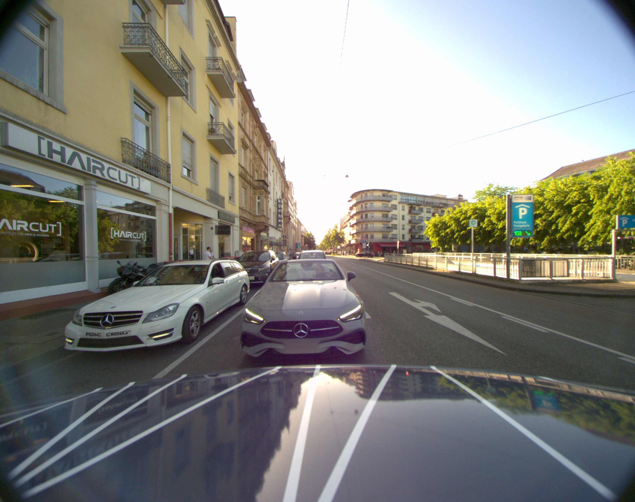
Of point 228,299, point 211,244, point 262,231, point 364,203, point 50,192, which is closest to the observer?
point 228,299

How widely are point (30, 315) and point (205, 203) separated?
29.9ft

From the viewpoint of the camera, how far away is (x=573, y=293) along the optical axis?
315 inches

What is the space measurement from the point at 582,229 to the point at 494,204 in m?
10.3

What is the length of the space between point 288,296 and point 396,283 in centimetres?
852

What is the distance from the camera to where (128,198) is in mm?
8187

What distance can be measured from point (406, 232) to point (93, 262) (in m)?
67.4

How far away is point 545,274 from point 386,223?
54.5 metres

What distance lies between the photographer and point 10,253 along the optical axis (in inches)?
340

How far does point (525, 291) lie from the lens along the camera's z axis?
8.50 metres

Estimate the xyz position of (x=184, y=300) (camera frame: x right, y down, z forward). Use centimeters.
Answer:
(-245, 86, 408)

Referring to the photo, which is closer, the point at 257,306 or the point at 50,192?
the point at 257,306

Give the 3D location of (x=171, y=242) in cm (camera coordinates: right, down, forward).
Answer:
(-679, -49, 1024)

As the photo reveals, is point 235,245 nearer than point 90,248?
No

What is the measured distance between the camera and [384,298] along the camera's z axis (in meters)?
7.56

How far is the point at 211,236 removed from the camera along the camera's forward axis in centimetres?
1431

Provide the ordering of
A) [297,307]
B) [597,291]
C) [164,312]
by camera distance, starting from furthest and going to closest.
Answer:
[597,291]
[164,312]
[297,307]

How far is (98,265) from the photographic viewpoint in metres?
7.06

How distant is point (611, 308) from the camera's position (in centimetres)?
646

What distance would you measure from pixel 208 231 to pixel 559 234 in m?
27.1

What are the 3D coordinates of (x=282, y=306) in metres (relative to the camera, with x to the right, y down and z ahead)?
(-0.54, 0.77, 3.26)

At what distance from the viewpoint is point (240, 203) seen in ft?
63.5
